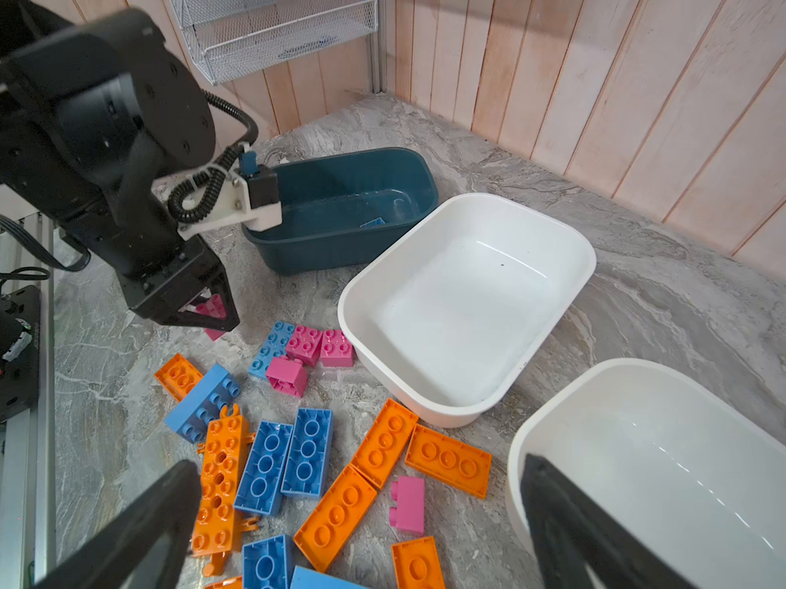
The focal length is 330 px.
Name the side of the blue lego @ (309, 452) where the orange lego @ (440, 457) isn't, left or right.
left
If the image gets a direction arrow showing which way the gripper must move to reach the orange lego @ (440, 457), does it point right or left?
right
